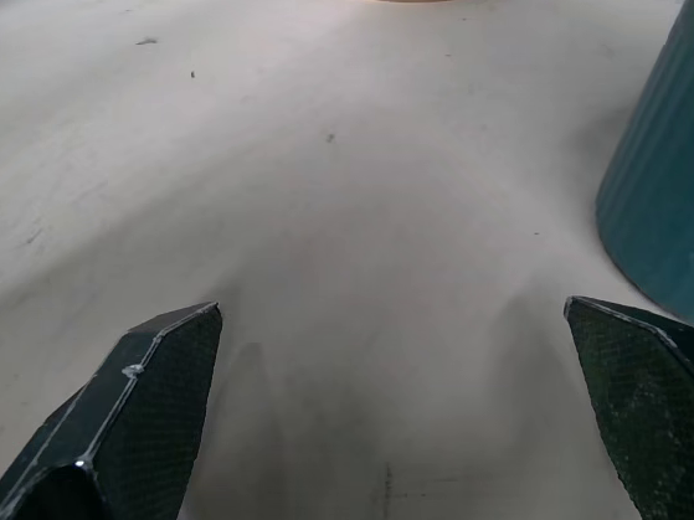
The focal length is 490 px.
- Depth estimate for point (x=648, y=438), please. I need it in metres. Just the number.
= 0.074
- Does point (x=86, y=237) lie beyond 0.3m of the camera?
= No
- What distance is point (x=602, y=281) from the camera at, in metres? Just the number.
= 0.120
